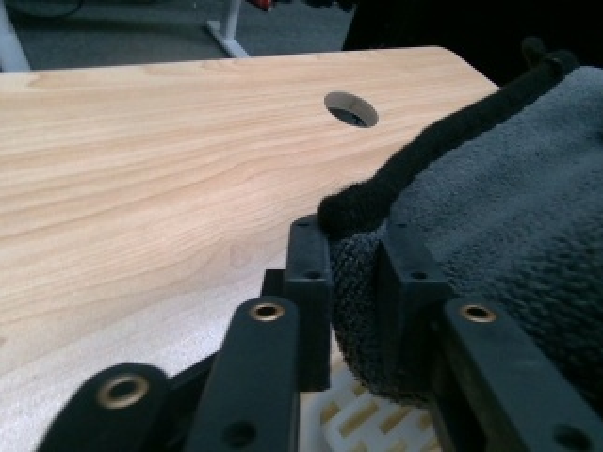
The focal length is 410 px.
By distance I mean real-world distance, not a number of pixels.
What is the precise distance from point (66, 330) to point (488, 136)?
180mm

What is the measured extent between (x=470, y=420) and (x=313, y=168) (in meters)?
0.233

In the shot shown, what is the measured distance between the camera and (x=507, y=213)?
0.385 feet

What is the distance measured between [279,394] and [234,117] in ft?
0.872

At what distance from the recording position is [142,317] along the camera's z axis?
0.595 ft

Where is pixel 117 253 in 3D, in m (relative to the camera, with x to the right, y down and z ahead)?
(-0.088, 0.013, 0.198)

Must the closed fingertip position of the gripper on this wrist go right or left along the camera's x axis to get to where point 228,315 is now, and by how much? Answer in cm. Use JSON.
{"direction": "left", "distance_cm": 4.6}

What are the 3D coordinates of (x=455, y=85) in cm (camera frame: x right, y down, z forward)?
(17.0, -15.6, 45.0)

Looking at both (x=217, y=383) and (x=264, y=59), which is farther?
(x=264, y=59)

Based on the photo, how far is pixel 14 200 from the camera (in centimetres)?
19.9

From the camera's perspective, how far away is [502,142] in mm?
141

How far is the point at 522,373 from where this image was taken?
0.053 metres

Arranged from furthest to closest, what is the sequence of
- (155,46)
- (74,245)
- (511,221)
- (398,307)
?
(155,46), (74,245), (511,221), (398,307)

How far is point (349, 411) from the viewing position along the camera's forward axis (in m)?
0.167

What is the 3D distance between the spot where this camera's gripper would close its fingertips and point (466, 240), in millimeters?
35

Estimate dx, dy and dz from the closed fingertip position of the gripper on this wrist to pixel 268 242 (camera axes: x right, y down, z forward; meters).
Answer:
(-0.030, 0.001, 0.117)

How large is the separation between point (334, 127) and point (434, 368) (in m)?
0.272

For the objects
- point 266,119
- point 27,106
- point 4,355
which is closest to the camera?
point 4,355

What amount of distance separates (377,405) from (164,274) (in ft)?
0.376

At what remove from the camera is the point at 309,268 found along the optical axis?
0.265 feet

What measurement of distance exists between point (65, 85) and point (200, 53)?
4.595 ft

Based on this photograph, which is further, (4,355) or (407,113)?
(407,113)

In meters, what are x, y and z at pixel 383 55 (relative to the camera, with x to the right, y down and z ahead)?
(0.089, -0.186, 0.443)

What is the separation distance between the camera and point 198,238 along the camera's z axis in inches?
8.55

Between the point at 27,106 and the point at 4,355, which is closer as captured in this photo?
the point at 4,355

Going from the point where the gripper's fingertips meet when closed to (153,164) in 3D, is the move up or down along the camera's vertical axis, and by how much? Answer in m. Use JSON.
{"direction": "up", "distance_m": 0.044}

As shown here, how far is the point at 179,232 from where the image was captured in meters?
0.216
